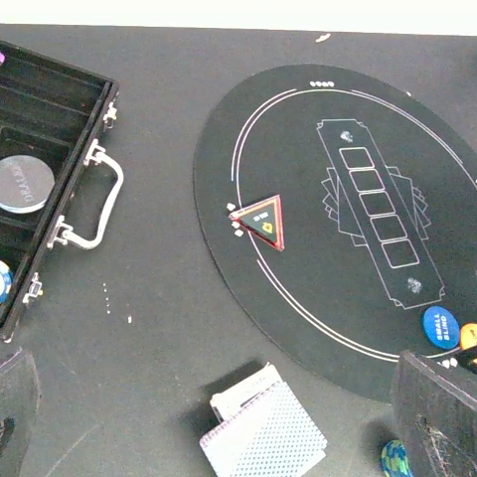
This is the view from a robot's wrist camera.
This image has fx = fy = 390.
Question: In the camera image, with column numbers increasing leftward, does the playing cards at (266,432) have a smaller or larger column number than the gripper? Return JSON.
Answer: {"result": "smaller"}

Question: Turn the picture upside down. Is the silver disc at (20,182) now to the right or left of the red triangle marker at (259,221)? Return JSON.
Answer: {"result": "right"}

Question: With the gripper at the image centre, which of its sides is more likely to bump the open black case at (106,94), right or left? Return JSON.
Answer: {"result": "left"}

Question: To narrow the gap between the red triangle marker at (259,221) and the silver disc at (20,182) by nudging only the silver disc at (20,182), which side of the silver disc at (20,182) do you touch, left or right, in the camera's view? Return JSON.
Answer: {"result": "left"}

